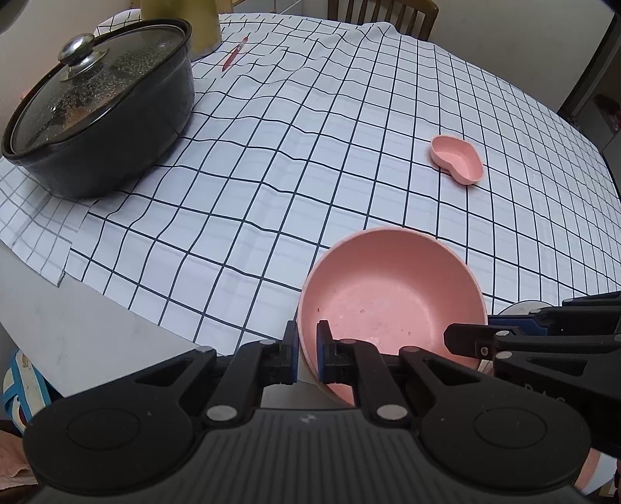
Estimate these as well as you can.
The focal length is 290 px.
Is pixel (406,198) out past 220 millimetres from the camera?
yes
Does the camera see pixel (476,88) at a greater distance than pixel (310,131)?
yes
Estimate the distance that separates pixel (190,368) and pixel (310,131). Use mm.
I get 317 millimetres.
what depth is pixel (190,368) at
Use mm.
About 81 millimetres from the camera.
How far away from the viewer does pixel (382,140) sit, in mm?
Around 335 millimetres.
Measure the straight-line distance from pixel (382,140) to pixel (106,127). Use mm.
It's about 308 millimetres.
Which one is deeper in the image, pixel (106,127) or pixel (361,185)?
pixel (361,185)
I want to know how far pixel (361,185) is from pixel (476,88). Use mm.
roughly 383 millimetres
